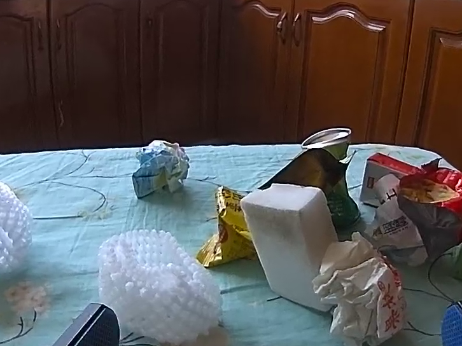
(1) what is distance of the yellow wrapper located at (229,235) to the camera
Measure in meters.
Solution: Approximately 0.291 m.
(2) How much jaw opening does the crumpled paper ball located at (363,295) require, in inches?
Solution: Approximately 1.7 in.
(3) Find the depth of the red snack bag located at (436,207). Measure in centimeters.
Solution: About 25.5 cm from the camera.
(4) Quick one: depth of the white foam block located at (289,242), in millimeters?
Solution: The white foam block located at (289,242) sits about 232 mm away.
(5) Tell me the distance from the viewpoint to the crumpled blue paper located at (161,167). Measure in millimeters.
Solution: Roughly 368 mm from the viewpoint.
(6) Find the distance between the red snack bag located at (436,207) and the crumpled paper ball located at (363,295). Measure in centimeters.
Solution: That's roughly 9.1 cm.
